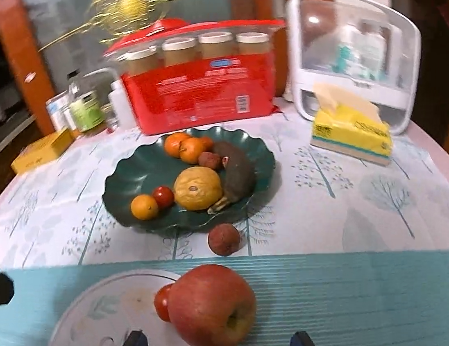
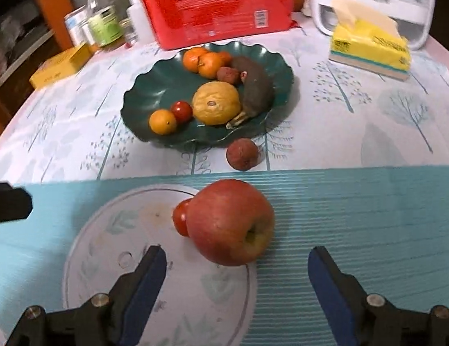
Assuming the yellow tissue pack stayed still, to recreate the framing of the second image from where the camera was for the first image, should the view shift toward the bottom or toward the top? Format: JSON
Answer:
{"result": "toward the bottom"}
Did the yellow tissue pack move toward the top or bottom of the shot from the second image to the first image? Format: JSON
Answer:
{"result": "bottom"}
